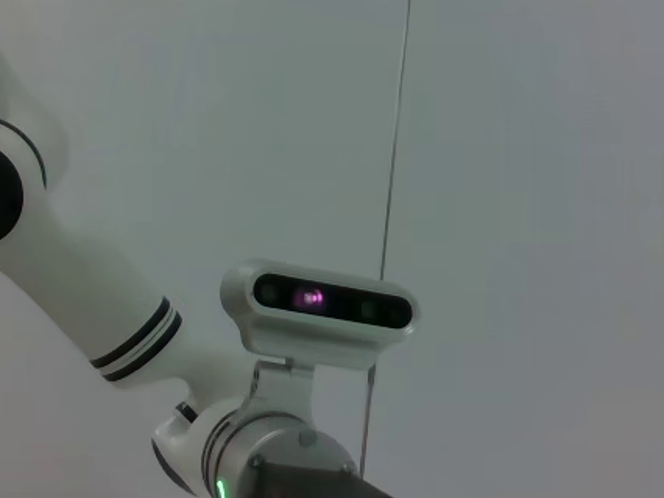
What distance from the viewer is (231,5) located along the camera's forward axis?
0.76 m

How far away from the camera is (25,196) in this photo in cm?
45.8

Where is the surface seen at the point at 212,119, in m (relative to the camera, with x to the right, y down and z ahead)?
(-0.099, -0.108, 0.776)

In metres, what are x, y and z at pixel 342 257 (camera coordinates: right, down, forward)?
(0.009, 0.007, 0.803)

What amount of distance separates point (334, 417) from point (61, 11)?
0.41 meters

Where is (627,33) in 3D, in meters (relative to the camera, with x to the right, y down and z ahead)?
(0.246, -0.181, 0.799)

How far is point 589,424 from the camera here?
0.85m

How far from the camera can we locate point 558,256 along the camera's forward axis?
0.82 meters

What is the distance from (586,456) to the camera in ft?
2.79

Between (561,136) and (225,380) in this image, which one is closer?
(225,380)

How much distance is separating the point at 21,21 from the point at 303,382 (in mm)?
432

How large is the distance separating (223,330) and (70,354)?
12.9 cm

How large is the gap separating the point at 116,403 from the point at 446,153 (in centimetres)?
35.2

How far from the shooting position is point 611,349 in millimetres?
838

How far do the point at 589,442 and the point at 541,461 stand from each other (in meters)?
0.04

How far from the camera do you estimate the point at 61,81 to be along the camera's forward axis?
2.489 ft

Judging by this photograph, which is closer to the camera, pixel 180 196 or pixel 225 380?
pixel 225 380

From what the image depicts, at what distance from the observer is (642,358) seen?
33.14 inches

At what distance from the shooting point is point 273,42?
2.529ft

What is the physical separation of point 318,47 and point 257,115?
0.248 ft
